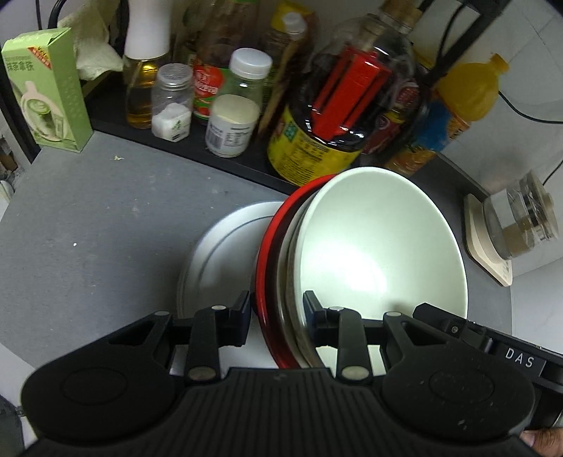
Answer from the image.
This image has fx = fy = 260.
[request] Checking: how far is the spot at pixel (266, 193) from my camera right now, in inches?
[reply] Maybe 13 inches.
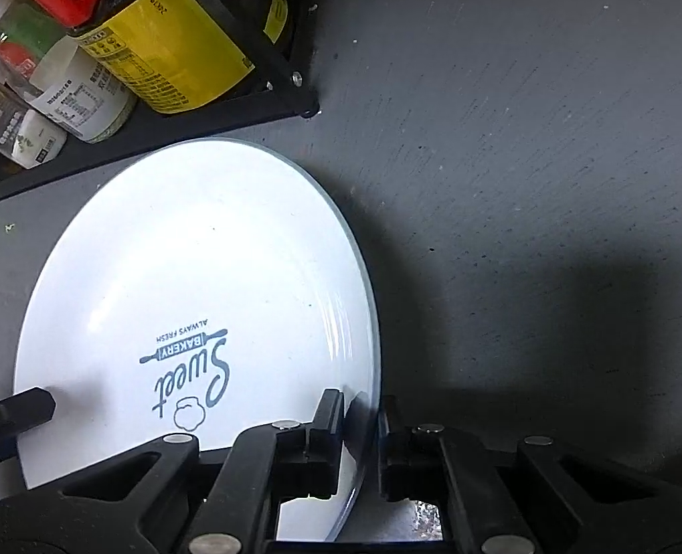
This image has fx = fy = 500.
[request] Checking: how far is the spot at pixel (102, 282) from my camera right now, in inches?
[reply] Maybe 9 inches.
